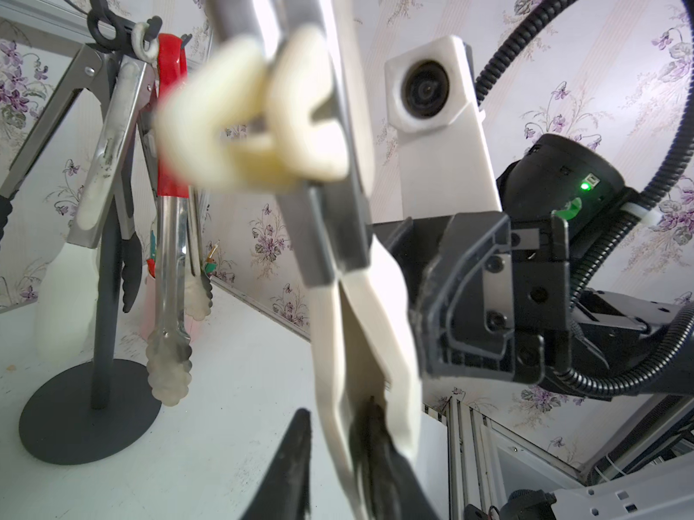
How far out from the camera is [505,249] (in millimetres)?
114

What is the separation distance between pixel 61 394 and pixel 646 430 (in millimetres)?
925

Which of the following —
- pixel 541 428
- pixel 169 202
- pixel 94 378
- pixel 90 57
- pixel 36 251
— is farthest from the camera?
pixel 541 428

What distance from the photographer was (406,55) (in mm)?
121

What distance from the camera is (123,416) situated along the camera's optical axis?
1.203 ft

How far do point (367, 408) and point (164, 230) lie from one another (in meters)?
0.25

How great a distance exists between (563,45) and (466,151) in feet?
1.70

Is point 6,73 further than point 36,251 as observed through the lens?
No

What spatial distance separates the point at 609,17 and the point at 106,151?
2.214 ft

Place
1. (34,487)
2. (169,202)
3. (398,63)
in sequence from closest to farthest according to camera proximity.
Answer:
(398,63)
(169,202)
(34,487)

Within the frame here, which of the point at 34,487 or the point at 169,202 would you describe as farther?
the point at 34,487

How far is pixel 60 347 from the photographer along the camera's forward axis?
8.61 inches

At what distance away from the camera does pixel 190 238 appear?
0.30m

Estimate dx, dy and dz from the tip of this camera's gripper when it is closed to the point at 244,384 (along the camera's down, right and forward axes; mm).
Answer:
(144, -167, 384)

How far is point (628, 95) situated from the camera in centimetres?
46.1

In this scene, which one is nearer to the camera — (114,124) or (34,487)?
(114,124)

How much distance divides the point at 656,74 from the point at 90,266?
29.41 inches

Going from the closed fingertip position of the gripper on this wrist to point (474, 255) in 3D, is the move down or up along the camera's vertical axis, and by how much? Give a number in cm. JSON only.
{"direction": "up", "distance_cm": 5.1}

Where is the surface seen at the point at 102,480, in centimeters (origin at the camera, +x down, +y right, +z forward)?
(22.5, -26.5, 31.2)

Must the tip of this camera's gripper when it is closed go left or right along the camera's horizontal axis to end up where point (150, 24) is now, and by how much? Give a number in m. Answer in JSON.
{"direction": "left", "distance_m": 0.139}

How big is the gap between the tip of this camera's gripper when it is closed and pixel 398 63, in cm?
13.3

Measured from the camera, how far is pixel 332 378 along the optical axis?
2.62 inches

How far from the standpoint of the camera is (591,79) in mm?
468

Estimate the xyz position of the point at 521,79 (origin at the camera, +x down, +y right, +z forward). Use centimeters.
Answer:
(-28.5, 29.2, 49.4)

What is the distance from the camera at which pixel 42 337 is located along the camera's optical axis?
0.693 feet

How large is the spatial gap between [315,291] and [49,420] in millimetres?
465

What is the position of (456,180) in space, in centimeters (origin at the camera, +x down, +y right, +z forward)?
(-3.5, 5.2, 14.0)
